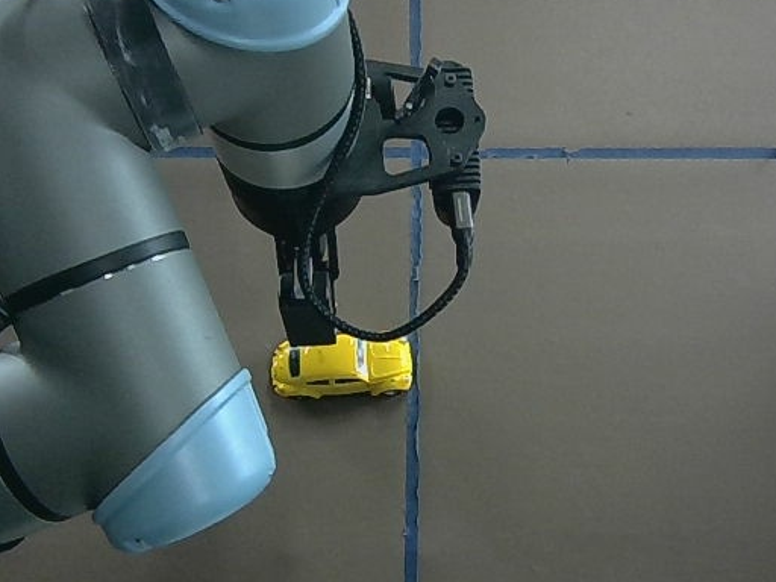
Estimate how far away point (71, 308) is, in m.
0.395
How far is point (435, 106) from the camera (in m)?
0.540
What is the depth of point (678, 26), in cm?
94.4
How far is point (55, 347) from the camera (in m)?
0.399
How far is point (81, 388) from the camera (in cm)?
39.7
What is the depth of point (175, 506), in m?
0.401
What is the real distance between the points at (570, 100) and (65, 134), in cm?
59.4
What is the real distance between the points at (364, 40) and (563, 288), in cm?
28.6
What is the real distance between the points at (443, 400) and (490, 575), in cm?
13.5
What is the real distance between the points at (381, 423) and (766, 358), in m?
0.307
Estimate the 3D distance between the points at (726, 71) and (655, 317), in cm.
24.1
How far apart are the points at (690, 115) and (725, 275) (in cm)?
14.7
